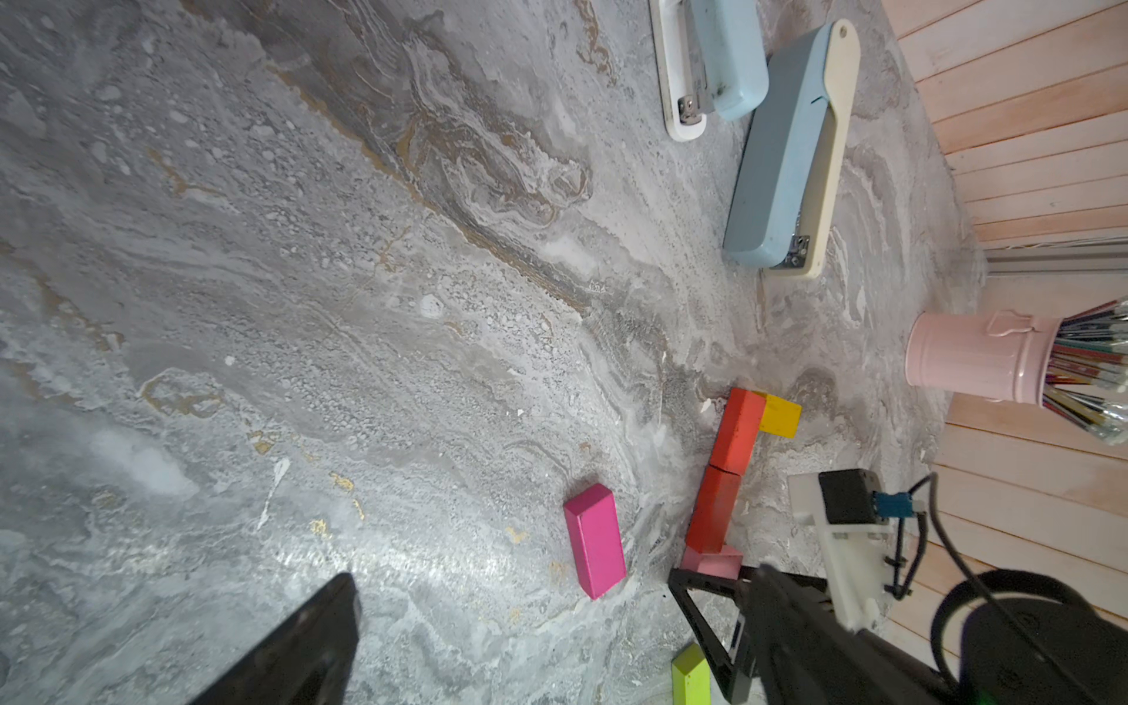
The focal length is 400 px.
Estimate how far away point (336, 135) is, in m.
0.15
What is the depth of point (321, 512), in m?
0.17
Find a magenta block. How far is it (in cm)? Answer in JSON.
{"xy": [589, 510], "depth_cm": 22.9}
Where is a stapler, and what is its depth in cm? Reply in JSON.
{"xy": [777, 233], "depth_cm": 25.3}
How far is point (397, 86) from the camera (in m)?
0.16
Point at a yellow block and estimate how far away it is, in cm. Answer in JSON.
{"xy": [691, 669], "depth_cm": 31.0}
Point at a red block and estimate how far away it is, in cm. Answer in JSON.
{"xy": [742, 417], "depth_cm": 29.4}
